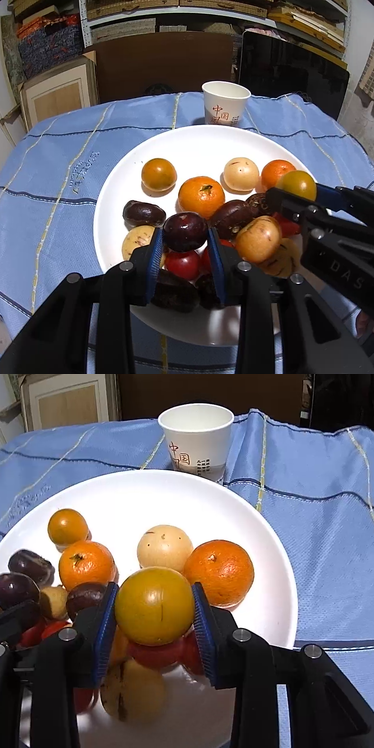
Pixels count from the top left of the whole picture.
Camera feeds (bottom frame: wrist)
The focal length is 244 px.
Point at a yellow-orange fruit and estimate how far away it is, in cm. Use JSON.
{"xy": [154, 606], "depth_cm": 9.6}
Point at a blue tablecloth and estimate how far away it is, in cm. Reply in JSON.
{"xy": [352, 543], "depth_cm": 18.0}
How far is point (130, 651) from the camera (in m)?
0.121
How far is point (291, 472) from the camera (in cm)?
26.2
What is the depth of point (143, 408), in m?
1.063
